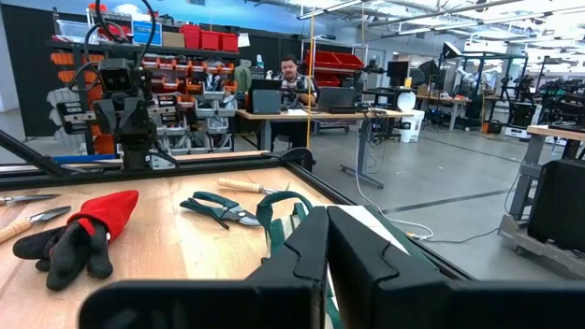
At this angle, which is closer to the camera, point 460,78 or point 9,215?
point 9,215

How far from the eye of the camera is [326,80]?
4.171 meters

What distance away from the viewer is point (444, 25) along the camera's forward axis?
5.530 metres

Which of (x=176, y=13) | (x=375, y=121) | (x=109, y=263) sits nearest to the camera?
(x=109, y=263)

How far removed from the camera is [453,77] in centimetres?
558.8

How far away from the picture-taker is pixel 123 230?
18.61 inches

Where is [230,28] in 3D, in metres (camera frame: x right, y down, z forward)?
(-0.911, -2.010, 4.490)

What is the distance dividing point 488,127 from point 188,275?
6.438m

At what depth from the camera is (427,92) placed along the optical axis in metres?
5.568

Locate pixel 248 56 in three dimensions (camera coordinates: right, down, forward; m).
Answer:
(-0.634, -1.561, 4.396)

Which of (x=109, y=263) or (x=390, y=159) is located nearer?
(x=109, y=263)

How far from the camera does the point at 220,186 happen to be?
2.204 feet

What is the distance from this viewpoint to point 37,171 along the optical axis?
64.5 cm

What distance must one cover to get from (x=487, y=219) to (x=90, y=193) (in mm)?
2744

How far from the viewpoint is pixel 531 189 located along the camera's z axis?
2.248 metres

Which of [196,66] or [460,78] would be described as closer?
[196,66]

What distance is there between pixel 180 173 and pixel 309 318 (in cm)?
73.4

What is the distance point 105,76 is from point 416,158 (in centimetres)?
414.0

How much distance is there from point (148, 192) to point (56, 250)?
0.275 m

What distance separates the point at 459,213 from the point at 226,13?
14.103 feet

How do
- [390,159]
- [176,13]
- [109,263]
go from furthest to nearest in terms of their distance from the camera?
[176,13], [390,159], [109,263]

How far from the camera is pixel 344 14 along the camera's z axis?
5.424 m

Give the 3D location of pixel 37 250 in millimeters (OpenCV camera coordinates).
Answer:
(-314, 107, 373)
